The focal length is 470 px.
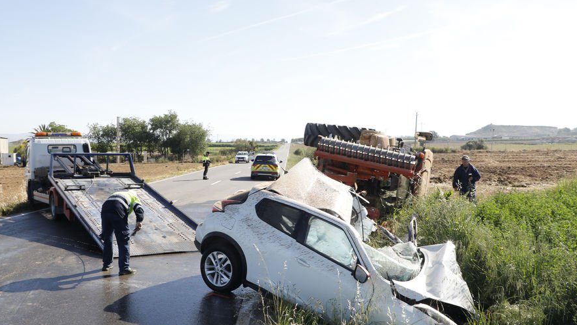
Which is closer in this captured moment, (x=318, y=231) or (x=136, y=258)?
(x=318, y=231)

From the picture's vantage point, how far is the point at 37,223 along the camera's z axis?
38.6 feet

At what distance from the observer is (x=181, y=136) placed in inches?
3047

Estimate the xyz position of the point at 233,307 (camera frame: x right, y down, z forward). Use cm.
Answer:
(-72, 189, 601)

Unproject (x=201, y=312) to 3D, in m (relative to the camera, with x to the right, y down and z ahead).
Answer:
(-1.09, 1.89, 5.77)

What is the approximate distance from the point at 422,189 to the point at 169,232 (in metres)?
6.25

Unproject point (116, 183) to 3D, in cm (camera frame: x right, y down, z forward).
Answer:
(-449, 55, 1186)

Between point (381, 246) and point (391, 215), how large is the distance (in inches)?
141

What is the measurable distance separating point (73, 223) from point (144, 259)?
4688mm

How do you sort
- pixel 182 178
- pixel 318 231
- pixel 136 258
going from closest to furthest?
pixel 318 231 → pixel 136 258 → pixel 182 178

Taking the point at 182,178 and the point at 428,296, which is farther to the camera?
the point at 182,178

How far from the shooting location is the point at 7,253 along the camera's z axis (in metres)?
8.53

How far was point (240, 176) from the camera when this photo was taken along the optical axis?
30.4 metres

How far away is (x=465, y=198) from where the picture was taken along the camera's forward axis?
10.3 m

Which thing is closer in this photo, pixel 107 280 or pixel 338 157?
pixel 107 280

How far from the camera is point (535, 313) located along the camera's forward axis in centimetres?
514

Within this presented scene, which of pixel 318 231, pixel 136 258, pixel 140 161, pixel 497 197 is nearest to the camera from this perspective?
pixel 318 231

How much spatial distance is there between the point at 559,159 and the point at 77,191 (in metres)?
55.0

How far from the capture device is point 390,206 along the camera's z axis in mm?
12145

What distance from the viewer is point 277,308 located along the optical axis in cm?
526

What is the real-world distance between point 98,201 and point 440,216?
7281 mm

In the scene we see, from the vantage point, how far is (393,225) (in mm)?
10150

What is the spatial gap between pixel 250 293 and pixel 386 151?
611 cm
